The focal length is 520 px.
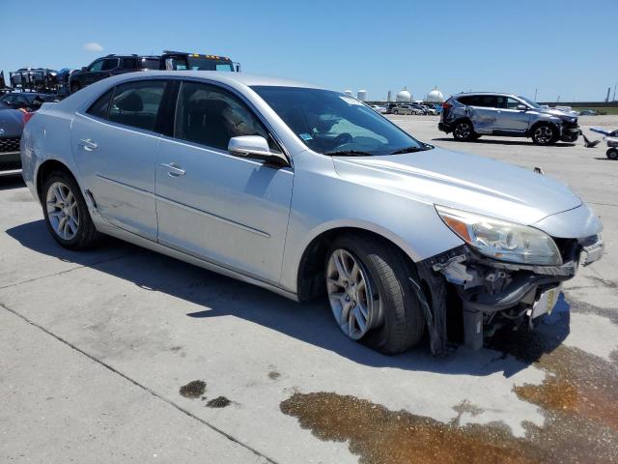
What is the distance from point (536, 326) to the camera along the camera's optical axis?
3.46m

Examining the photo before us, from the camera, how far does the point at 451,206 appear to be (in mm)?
2732

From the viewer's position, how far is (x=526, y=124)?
57.5ft

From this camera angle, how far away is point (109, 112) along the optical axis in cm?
429

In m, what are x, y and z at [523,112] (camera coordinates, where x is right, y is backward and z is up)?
(7.28, -17.50, 4.04)

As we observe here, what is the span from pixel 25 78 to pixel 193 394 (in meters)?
31.4

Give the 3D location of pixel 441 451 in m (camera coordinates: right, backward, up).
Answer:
(0.59, -2.29, -0.97)

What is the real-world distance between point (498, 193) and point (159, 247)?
250 cm

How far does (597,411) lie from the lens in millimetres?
2600

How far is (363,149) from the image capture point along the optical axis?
11.4ft

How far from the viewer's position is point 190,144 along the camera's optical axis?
3652 mm

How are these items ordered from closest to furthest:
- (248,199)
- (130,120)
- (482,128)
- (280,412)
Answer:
(280,412) < (248,199) < (130,120) < (482,128)

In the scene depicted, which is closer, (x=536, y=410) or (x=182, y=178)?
(x=536, y=410)

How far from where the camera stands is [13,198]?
7.01 metres

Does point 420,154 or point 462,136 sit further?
point 462,136

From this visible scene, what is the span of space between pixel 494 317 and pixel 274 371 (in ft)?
4.22

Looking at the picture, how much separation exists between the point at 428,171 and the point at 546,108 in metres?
16.6

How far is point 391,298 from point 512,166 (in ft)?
5.21

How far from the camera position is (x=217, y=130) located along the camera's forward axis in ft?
11.8

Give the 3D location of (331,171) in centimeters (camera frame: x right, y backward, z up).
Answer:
(13, -307, 36)

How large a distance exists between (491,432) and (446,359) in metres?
0.66

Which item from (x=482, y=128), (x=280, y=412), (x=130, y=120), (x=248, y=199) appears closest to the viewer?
(x=280, y=412)

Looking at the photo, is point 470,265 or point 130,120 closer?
point 470,265
